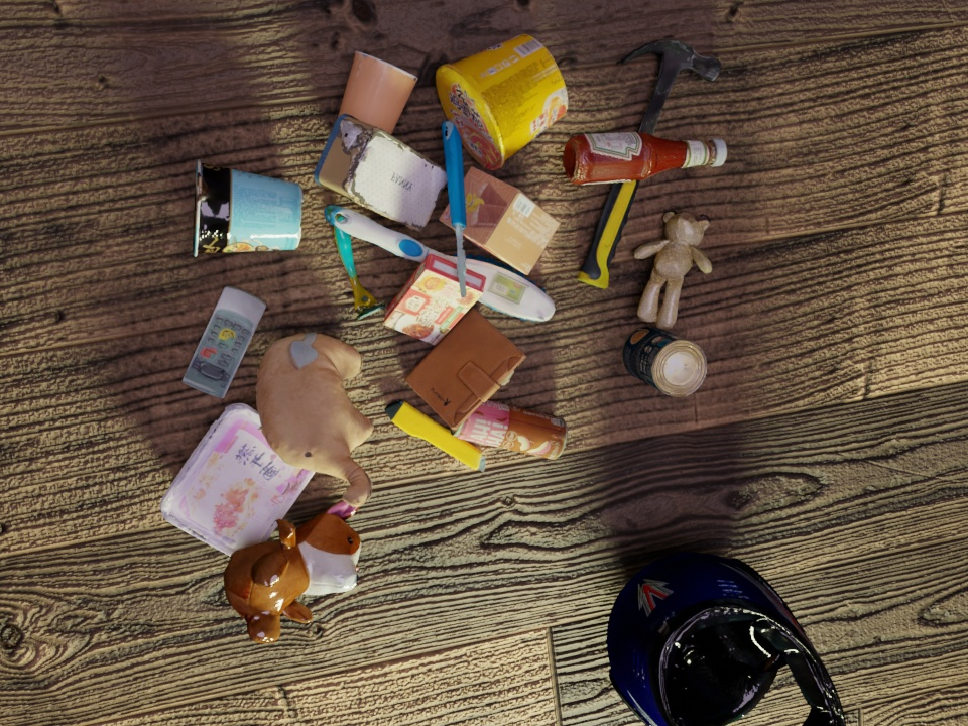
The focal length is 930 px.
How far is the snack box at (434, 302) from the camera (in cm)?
112.1
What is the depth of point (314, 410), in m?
1.069
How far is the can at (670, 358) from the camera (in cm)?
120.6
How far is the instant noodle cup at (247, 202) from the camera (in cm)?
107.9
